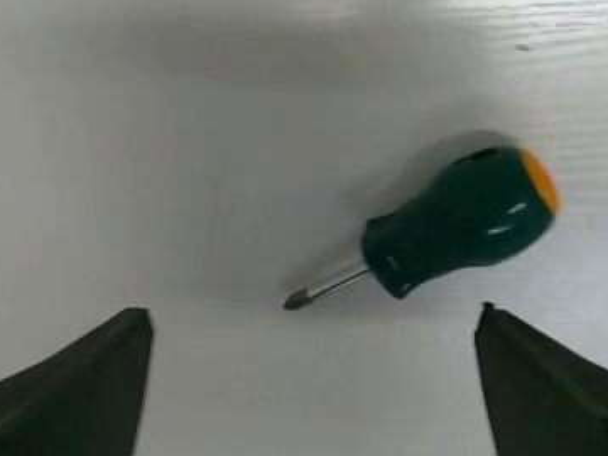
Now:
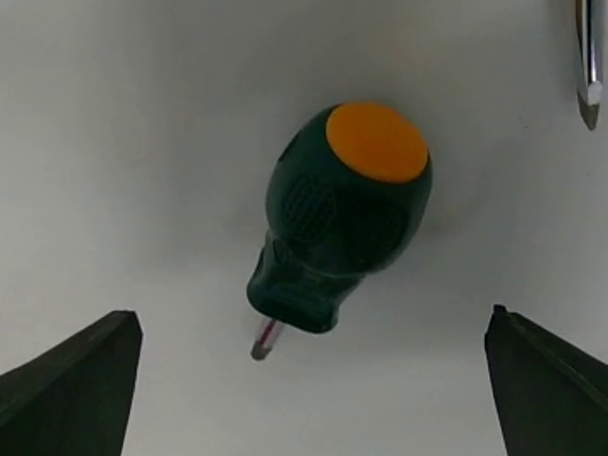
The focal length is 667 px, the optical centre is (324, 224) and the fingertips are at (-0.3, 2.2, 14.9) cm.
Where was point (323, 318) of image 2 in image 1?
[409, 285]
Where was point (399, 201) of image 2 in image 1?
[543, 221]
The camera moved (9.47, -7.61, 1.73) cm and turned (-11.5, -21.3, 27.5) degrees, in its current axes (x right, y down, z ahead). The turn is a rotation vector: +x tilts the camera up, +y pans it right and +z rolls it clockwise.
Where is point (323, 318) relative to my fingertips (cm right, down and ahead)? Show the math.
In image 1: (409, 285)
Lens distortion: small
Corrected for the turn = (409, 285) rotated by (11.5, 21.3, -27.5) degrees = (667, 36)
Shift in x = 667 - 323 = 344 px
Pixels from centre = 667 - 324 = 343 px
Depth = (focal length * move right - pixels from centre * move ahead) / shift = (667 * 9.47 - 343 * 1.73) / 344 = (6316.49 - 593.39) / 344 = 5723.1 / 344 = 16.6 cm
Right of the camera = (x - centre x) * depth / focal length = (323 - 324) * 16.6 / 667 = 0.0 cm
Down from the camera = (y - centre y) * depth / focal length = (318 - 224) * 16.6 / 667 = 2.3 cm
Offset = (right, down, depth) - fingertips = (0.0, 2.3, 16.6) - (-0.3, 2.2, 14.9) = (0.3, 0.1, 1.7) cm
Between the fingers? maybe
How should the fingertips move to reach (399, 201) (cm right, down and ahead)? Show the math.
In image 1: (543, 221)
Lens distortion: small
Corrected for the turn = (543, 221) rotated by (11.5, 21.3, -27.5) degrees = (807, -127)
Shift in x = 807 - 399 = 408 px
Pixels from centre = 807 - 324 = 483 px
Depth = (focal length * move right - pixels from centre * move ahead) / shift = (667 * 9.47 - 483 * 1.73) / 408 = (6316.49 - 835.59) / 408 = 5480.9 / 408 = 13.4 cm
Right of the camera = (x - centre x) * depth / focal length = (399 - 324) * 13.4 / 667 = 1.5 cm
Down from the camera = (y - centre y) * depth / focal length = (201 - 224) * 13.4 / 667 = -0.5 cm
Offset = (right, down, depth) - fingertips = (1.5, -0.5, 13.4) - (-0.3, 2.2, 14.9) = (1.8, -2.7, -1.5) cm
Between the fingers? no
